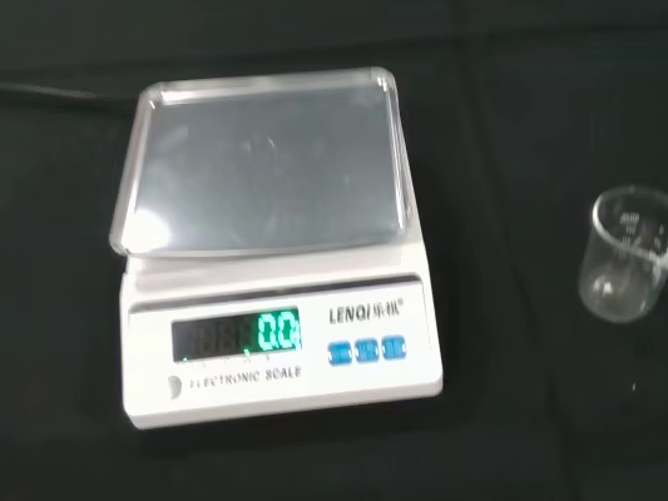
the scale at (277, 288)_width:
184 millimetres.
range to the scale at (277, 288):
465 millimetres.
